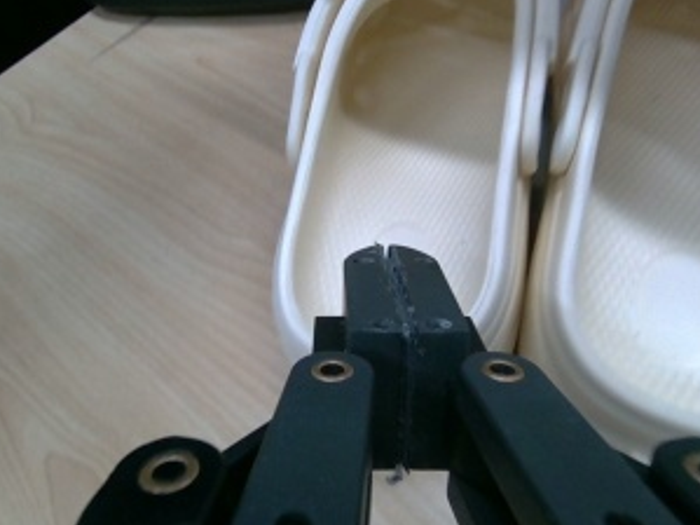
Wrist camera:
Q1. How far is the surface at [244, 153] from me, looking through this camera?
A1. 297 millimetres

Q2. is the surface at [513, 521] behind the surface at [223, 78] depth-wise
Return a boolean.
A2. False

Q3. What distance separates the surface at [448, 324] from the surface at [527, 38]?
A3. 132 millimetres

Q4. Find the depth of the surface at [462, 326].
A4. 79 millimetres

Q5. In this image, which is closer: the surface at [527, 38] or the surface at [448, 324]?
A5. The surface at [448, 324]

